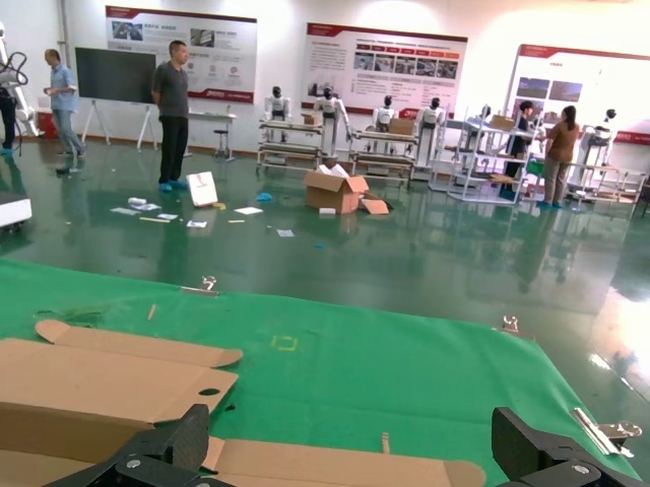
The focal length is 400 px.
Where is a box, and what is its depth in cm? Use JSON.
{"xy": [328, 192], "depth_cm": 407.2}
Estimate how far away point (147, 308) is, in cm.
68.4
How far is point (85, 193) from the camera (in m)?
3.959
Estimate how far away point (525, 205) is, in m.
4.893
